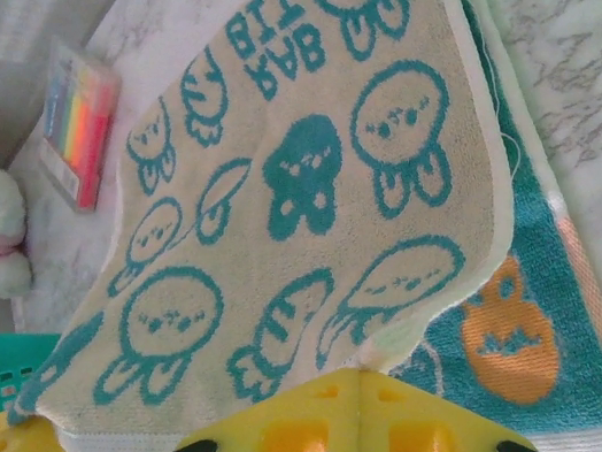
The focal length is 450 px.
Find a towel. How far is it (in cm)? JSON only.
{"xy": [316, 186], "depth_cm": 21.6}
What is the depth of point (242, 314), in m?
0.204
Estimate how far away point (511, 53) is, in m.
0.170
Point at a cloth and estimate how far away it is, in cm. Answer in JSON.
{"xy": [529, 354], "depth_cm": 17.2}
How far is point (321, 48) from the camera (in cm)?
21.9
